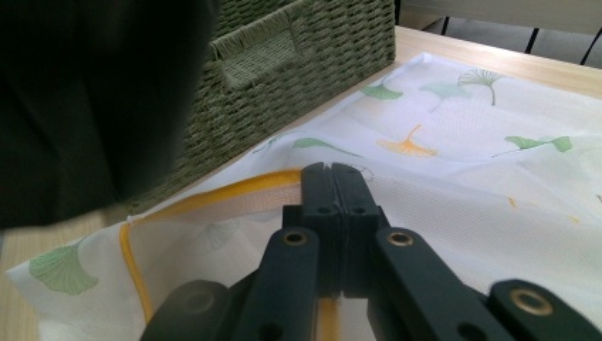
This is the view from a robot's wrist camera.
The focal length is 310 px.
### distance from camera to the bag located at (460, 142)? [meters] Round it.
0.29 meters

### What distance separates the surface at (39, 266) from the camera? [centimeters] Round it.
26 centimeters

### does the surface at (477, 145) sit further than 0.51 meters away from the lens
no

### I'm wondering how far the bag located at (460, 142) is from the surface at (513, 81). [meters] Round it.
0.12 meters

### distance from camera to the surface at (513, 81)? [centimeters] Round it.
34 centimeters

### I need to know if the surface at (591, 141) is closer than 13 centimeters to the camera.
no

